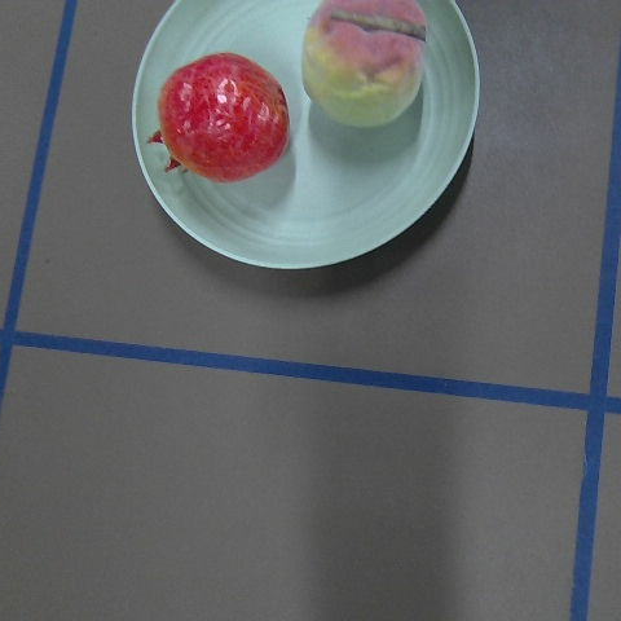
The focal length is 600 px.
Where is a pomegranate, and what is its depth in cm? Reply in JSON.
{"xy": [221, 106], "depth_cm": 34.1}
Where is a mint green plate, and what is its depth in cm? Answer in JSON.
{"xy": [348, 188], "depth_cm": 39.7}
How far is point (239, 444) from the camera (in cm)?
40.0
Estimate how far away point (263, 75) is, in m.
0.357
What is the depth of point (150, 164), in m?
0.401
